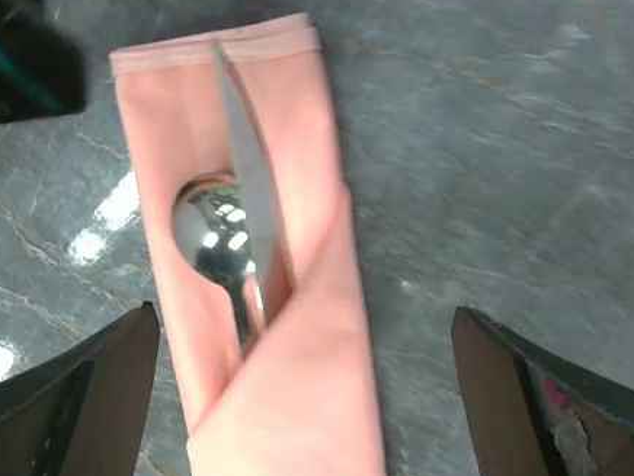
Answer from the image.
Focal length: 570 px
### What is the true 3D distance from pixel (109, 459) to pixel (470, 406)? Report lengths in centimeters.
~8.1 centimeters

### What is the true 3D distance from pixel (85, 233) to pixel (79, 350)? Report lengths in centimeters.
~15.0 centimeters

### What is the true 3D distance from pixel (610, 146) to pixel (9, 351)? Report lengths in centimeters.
~27.9 centimeters

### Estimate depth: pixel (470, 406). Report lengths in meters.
0.136 meters.

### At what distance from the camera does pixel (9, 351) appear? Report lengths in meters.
About 0.263 meters.

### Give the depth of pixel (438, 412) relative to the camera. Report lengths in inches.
It's roughly 10.1 inches from the lens.

